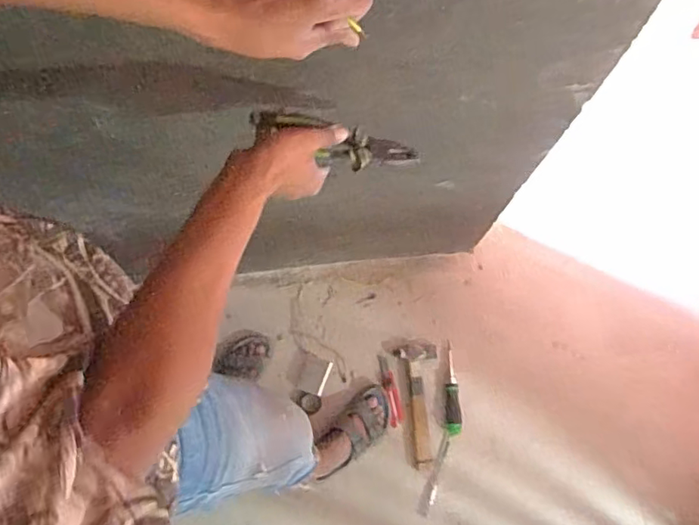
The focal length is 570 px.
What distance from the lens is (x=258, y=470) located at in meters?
0.722

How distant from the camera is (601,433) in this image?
140.6 centimetres

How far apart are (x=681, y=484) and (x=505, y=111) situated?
3.764 feet

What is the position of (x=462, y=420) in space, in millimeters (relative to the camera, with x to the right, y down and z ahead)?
(279, 390, 1399)

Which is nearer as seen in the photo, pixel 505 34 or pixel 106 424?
pixel 106 424

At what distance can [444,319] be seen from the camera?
148.0 cm

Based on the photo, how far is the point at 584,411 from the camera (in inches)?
55.81

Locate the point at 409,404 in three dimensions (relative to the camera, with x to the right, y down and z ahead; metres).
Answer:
(0.150, 0.356, 1.419)

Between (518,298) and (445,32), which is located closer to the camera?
(445,32)

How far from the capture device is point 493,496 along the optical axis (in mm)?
1365

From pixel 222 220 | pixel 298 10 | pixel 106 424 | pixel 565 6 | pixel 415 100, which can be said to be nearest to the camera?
pixel 106 424

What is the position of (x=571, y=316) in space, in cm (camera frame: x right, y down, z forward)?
(57.6, 14.0, 146.4)

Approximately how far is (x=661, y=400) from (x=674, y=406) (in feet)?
0.107

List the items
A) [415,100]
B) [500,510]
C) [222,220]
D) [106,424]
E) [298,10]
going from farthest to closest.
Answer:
[500,510] → [415,100] → [222,220] → [298,10] → [106,424]

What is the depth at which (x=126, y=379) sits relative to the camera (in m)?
0.397

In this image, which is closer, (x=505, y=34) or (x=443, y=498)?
(x=505, y=34)

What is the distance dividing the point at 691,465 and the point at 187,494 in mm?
1298

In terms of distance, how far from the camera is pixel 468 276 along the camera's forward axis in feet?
4.904

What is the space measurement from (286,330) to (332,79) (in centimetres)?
92.2

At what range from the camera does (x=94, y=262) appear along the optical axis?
0.597 metres

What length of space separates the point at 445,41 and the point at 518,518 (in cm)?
116.7

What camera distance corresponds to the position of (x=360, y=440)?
1353 millimetres

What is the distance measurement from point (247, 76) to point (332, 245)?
0.654m
